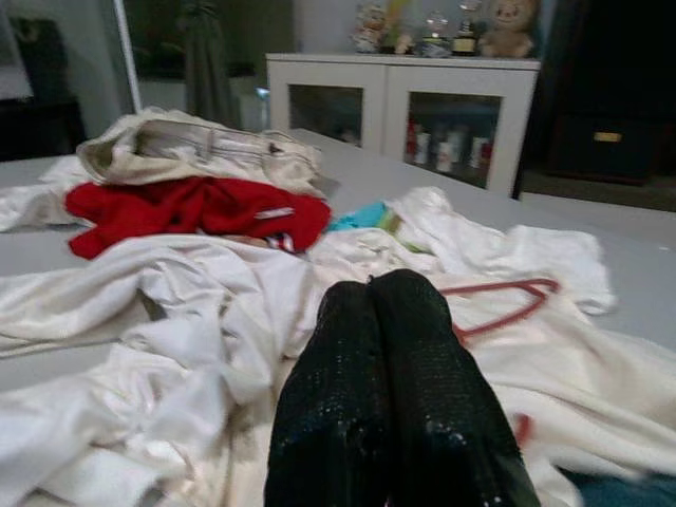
How far into the scene is pixel 333,388, counting from the camera? I need it in meters. -> The camera is 0.06 m from pixel 333,388.
How far into the scene is pixel 470,22, counting from the camera? I need it in meters. -> The camera is 1.38 m from pixel 470,22.
How far into the scene is pixel 612,444, counting from the camera? I need it in meters. -> The camera is 0.24 m from pixel 612,444.
How far into the scene is pixel 633,302, counting from the camera? I need it in meters. -> The camera is 0.45 m from pixel 633,302.
